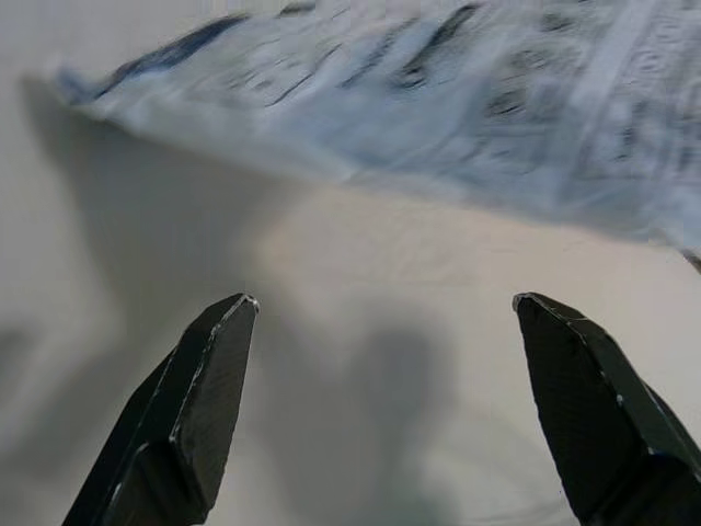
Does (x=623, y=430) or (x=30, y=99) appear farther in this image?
(x=30, y=99)

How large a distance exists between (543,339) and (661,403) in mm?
25

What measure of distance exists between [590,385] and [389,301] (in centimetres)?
17.7

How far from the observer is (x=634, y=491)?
6.6cm

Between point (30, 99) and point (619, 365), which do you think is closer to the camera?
point (619, 365)

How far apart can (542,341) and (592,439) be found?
0.02 metres

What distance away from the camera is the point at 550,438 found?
0.280 ft

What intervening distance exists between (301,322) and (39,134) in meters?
0.15

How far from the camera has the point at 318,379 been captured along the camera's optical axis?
0.721ft

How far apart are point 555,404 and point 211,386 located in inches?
2.53

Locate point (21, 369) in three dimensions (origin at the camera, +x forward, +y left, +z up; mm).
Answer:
(170, 126, -41)

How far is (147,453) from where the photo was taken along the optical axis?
6.4 centimetres

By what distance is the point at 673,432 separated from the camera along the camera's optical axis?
66 mm

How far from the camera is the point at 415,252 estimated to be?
0.894 feet

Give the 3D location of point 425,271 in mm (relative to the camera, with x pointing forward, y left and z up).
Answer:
(270, -43, -5)

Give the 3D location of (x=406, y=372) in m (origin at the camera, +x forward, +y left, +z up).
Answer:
(0.240, -0.029, -0.059)

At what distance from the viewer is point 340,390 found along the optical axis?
0.22m

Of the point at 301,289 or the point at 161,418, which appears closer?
the point at 161,418

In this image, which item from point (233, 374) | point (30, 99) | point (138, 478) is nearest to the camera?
point (138, 478)

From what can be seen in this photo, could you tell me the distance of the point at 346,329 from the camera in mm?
237

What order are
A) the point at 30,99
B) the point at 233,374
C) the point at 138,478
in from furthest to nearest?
the point at 30,99 > the point at 233,374 > the point at 138,478

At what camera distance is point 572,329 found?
0.277 ft
